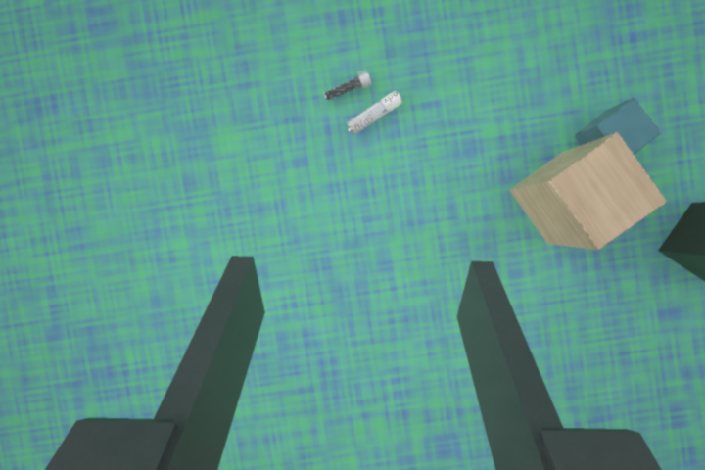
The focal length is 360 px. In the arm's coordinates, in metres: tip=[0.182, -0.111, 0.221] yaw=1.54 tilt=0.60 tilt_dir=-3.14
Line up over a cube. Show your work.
Cube: at (624, 123)
Going straight down, the gripper lands at: (368, 244)
Gap right in the picture ≈ 0.172 m
Gap up in the picture ≈ 0.088 m
Picture right, in the arm's axes = (cos(yaw), sin(yaw)) = (cos(1.54), sin(1.54)) = (0.031, 1.000)
Picture up, in the arm's axes = (-sin(yaw), cos(yaw)) = (-1.000, 0.031)
Move = gap right × picture right + gap up × picture up = 0.172 × (0.031, 1.000) + 0.088 × (-1.000, 0.031) = (-0.083, 0.175) m
Target = tip + move = (0.182, -0.111) + (-0.083, 0.175) = (0.099, 0.064) m
Distance to move = √((-0.083)² + 0.175²) = 0.194 m
Lined up before moving (within 0.02 m)? 0.194 ≥ 0.02, so no
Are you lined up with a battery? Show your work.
Battery: at (374, 113)
Going straight down, the gripper lands at: (368, 244)
Gap right in the picture ≈ 0.002 m
Gap up in the picture ≈ 0.099 m
Picture right, in the arm's axes = (cos(yaw), sin(yaw)) = (cos(1.54), sin(1.54)) = (0.031, 1.000)
Picture up, in the arm's axes = (-sin(yaw), cos(yaw)) = (-1.000, 0.031)
Move = gap right × picture right + gap up × picture up = 0.002 × (0.031, 1.000) + 0.099 × (-1.000, 0.031) = (-0.099, 0.005) m
Target = tip + move = (0.182, -0.111) + (-0.099, 0.005) = (0.083, -0.106) m
Distance to move = √((-0.099)² + 0.005²) = 0.099 m
Lined up (within 0.02 m)? 0.099 ≥ 0.02, so no
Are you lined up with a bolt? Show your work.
Bolt: at (351, 85)
Going straight down, the gripper lands at: (368, 244)
Gap right in the picture ≈ -0.017 m
Gap up in the picture ≈ 0.119 m
Picture right, in the arm's axes = (cos(yaw), sin(yaw)) = (cos(1.54), sin(1.54)) = (0.031, 1.000)
Picture up, in the arm's axes = (-sin(yaw), cos(yaw)) = (-1.000, 0.031)
Move = gap right × picture right + gap up × picture up = -0.017 × (0.031, 1.000) + 0.119 × (-1.000, 0.031) = (-0.120, -0.013) m
Target = tip + move = (0.182, -0.111) + (-0.120, -0.013) = (0.062, -0.124) m
Distance to move = √((-0.120)² + (-0.013)²) = 0.121 m
Lined up (within 0.02 m)? 0.121 ≥ 0.02, so no
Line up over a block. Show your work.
Block: at (588, 194)
Going straight down, the gripper lands at: (368, 244)
Gap right in the picture ≈ 0.132 m
Gap up in the picture ≈ 0.037 m
Picture right, in the arm's axes = (cos(yaw), sin(yaw)) = (cos(1.54), sin(1.54)) = (0.031, 1.000)
Picture up, in the arm's axes = (-sin(yaw), cos(yaw)) = (-1.000, 0.031)
Move = gap right × picture right + gap up × picture up = 0.132 × (0.031, 1.000) + 0.037 × (-1.000, 0.031) = (-0.033, 0.133) m
Target = tip + move = (0.182, -0.111) + (-0.033, 0.133) = (0.149, 0.022) m
Distance to move = √((-0.033)² + 0.133²) = 0.137 m
Lined up before moving (within 0.02 m)? 0.137 ≥ 0.02, so no
